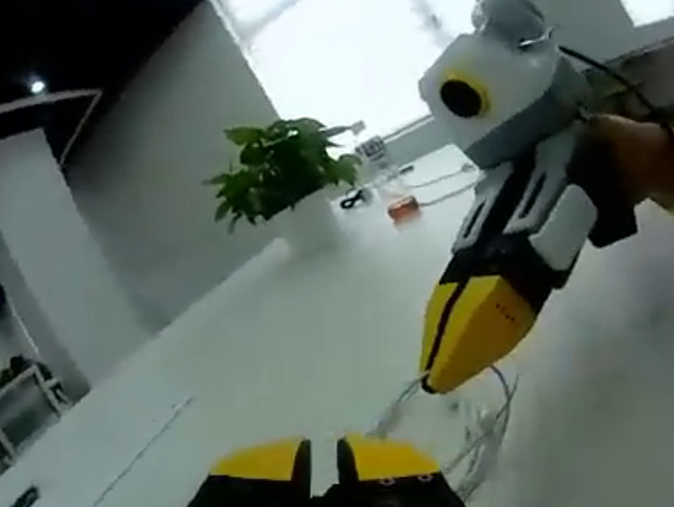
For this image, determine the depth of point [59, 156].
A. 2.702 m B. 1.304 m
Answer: A
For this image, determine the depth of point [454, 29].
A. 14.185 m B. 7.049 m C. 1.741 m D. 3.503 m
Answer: C
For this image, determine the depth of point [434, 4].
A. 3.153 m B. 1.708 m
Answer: B
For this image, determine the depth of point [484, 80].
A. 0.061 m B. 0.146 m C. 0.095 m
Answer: B
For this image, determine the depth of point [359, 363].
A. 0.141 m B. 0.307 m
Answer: B
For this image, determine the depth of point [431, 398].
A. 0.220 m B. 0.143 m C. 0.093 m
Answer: A
